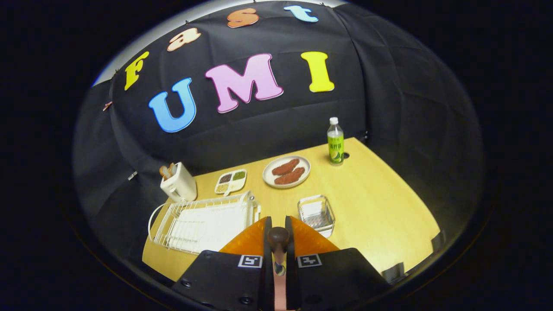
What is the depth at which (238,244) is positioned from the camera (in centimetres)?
8.3

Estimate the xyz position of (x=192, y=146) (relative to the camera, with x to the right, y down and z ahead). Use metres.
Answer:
(-0.515, -0.102, 0.720)

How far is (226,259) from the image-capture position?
0.059m

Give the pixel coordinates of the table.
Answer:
(380, 207)

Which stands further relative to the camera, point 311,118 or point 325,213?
point 311,118

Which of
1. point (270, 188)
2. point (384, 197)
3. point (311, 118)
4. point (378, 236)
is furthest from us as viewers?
point (311, 118)

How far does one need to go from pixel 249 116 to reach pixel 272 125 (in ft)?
0.447

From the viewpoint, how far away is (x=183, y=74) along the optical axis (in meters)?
0.481

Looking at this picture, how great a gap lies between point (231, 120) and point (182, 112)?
0.301 meters

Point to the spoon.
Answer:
(278, 242)

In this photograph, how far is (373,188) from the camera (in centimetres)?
39.1

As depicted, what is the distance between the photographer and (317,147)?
0.712m

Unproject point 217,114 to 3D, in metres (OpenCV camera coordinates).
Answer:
(-0.332, -0.282, 0.659)

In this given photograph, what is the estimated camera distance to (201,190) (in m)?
0.640

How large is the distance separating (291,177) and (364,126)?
2.412 ft

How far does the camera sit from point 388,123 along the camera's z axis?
667 mm

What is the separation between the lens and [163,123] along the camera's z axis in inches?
23.55

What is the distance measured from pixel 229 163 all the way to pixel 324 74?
2.701 feet

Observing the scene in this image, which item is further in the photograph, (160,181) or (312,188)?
(160,181)
